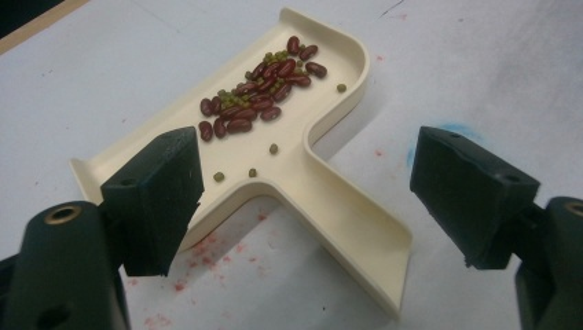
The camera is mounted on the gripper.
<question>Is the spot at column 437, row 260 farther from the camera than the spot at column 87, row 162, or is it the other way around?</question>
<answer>the spot at column 87, row 162</answer>
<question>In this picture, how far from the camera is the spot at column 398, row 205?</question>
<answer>Somewhere near 142 millimetres.</answer>
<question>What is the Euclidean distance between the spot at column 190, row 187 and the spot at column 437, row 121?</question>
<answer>Estimated: 132 millimetres.</answer>
